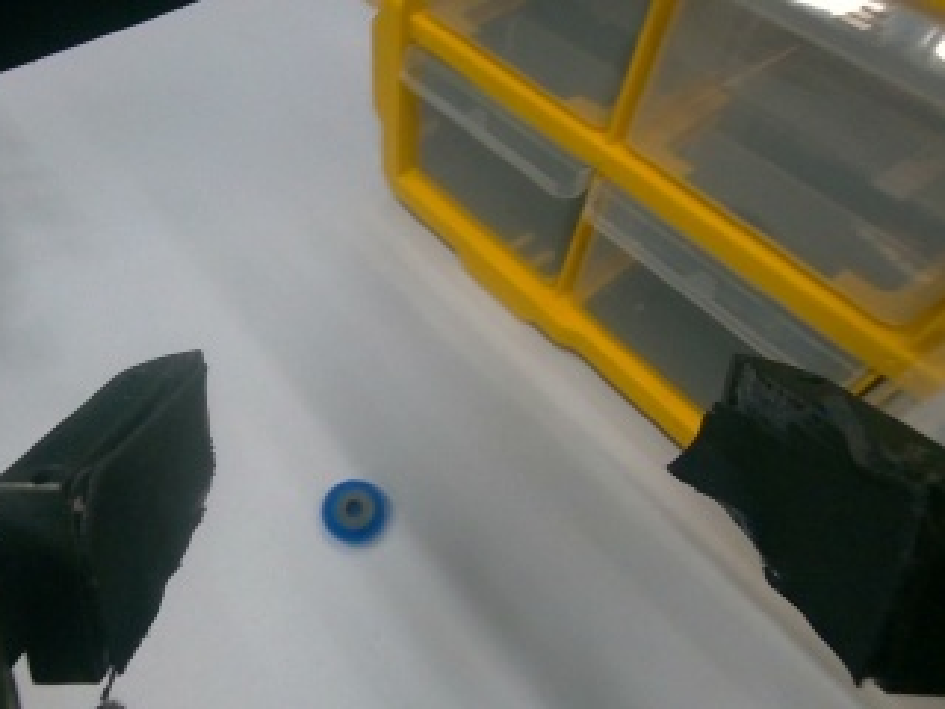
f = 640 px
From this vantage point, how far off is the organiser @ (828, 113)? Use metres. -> Looks like 0.183m.
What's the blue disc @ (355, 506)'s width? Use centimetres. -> Approximately 2.8cm.
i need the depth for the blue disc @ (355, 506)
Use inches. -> The camera is 11.4in from the blue disc @ (355, 506).
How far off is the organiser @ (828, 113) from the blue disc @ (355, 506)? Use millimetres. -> Straight line: 225mm.
